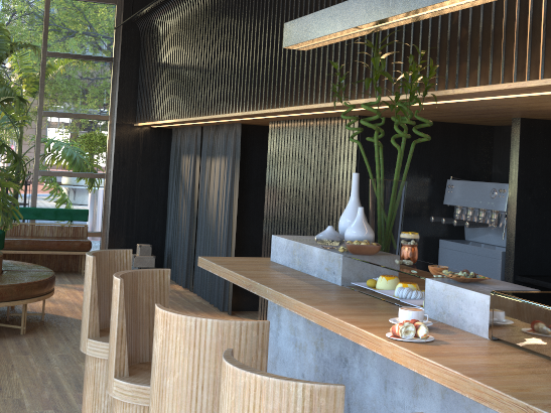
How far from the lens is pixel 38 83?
39.8 feet

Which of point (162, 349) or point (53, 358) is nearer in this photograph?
point (162, 349)

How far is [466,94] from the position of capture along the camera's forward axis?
4.48 m

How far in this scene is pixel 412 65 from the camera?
4.62m

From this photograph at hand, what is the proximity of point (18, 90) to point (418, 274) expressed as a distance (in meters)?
9.44

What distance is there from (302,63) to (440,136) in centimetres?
131

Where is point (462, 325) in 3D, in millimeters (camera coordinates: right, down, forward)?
(693, 438, 3352)

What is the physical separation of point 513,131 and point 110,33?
767cm

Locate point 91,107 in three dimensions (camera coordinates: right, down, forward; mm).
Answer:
(-2567, -1384, 12388)

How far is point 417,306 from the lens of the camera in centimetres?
367

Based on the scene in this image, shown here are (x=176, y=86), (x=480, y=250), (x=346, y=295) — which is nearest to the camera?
(x=346, y=295)

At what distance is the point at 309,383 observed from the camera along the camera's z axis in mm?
2139

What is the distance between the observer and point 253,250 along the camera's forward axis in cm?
982

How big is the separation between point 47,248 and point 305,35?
24.8 ft

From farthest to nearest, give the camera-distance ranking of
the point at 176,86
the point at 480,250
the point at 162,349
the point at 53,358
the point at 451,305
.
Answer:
the point at 176,86, the point at 53,358, the point at 480,250, the point at 451,305, the point at 162,349

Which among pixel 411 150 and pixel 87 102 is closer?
pixel 411 150

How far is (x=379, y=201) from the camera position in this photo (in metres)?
4.65

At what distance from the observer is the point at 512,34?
416cm

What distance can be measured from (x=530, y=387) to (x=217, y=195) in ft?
25.3

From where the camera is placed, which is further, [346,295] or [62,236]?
[62,236]

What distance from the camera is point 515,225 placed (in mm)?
6075

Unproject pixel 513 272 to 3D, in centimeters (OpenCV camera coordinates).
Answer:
(161, 44, 609)

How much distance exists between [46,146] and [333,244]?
27.7 feet
